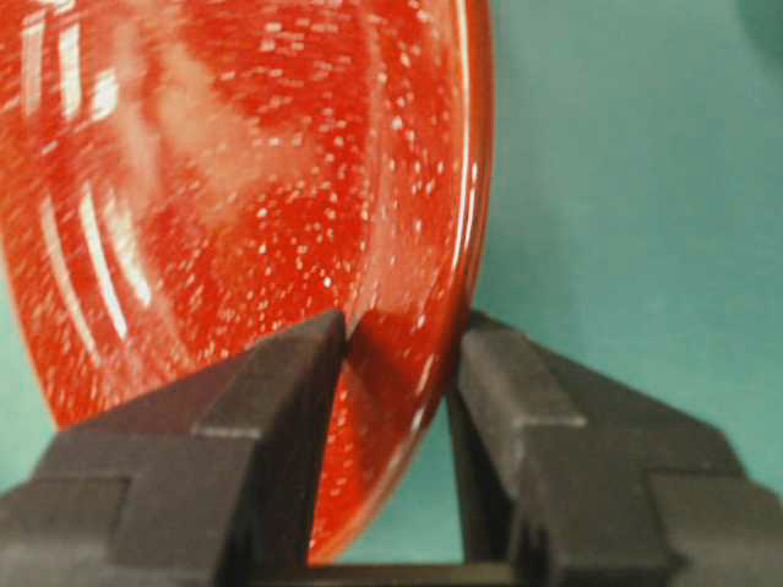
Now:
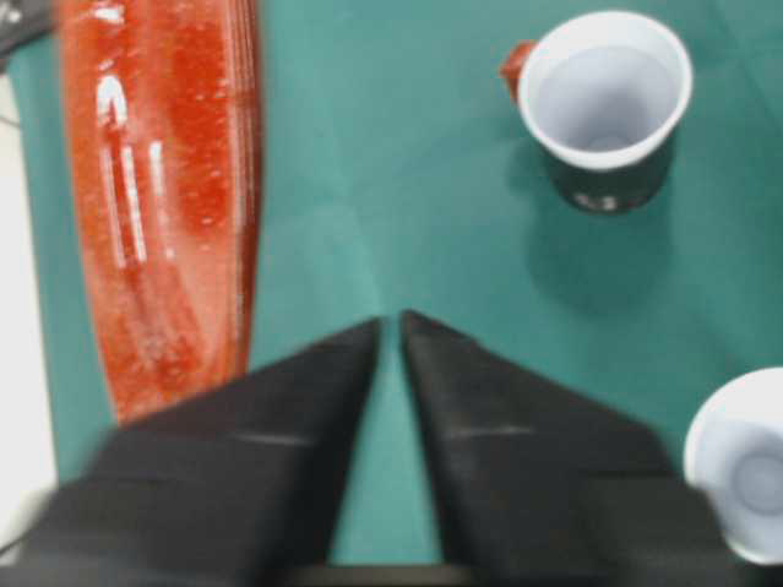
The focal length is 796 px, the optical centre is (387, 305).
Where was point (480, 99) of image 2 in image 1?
out of view
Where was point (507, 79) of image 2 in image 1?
out of view
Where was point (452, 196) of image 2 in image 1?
out of view
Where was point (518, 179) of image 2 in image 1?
out of view
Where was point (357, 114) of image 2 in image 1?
out of view
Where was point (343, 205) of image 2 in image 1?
out of view
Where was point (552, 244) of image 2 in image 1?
out of view
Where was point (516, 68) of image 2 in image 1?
out of view
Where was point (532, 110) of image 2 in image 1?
out of view
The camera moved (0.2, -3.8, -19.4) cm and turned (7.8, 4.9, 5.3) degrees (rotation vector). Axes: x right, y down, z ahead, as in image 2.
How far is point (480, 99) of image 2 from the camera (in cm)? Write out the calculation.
Match in image 1: out of view, so can't triangulate
Depth by eye ~ 49.3 cm
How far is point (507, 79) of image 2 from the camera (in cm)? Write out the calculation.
Match in image 1: out of view, so can't triangulate
Depth by eye ~ 42.7 cm
